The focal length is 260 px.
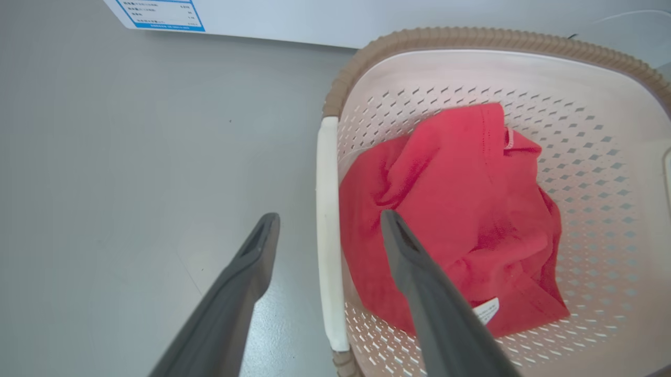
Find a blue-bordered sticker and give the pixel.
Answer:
[160,13]

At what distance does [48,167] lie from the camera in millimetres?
183
